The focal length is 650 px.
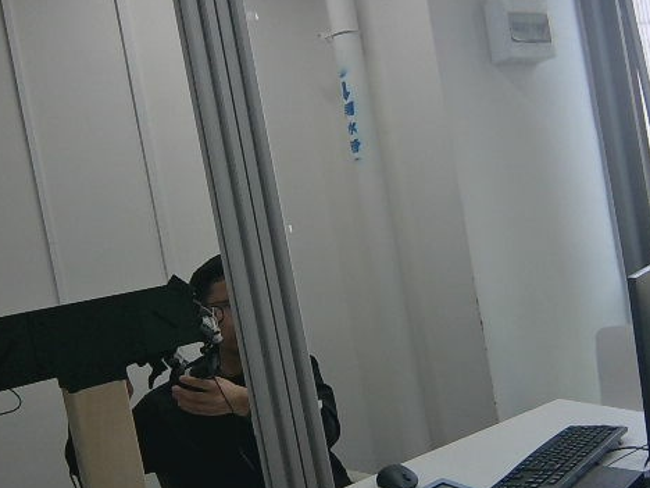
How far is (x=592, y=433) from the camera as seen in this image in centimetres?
150.6

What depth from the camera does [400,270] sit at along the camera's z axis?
9.202 feet

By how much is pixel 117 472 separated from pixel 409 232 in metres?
1.821

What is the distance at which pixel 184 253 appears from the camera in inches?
104.18

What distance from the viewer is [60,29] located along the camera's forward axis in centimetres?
245.3

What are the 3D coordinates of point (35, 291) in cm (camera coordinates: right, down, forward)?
(-107.3, 17.5, 234.2)

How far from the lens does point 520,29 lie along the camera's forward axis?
8.980 feet

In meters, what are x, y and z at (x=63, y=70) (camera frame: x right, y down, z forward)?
(-1.001, -0.664, 2.445)

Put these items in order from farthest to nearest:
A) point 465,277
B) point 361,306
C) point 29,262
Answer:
point 361,306 → point 465,277 → point 29,262

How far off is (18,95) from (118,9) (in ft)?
1.779

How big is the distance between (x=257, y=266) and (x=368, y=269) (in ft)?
7.595

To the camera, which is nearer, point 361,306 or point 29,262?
point 29,262

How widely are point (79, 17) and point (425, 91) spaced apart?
1375 mm

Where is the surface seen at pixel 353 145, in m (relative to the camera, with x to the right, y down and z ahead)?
(0.119, -0.415, 2.750)

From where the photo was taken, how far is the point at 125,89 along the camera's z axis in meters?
2.568

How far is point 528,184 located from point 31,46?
6.715ft

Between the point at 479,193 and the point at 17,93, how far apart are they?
5.914ft

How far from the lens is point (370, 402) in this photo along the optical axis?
9.986 feet

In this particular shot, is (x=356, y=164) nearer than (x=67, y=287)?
No

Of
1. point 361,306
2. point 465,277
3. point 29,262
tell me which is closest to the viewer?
point 29,262

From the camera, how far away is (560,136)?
290.9 centimetres

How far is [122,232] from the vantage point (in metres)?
2.518

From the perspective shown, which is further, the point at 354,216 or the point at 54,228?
the point at 354,216
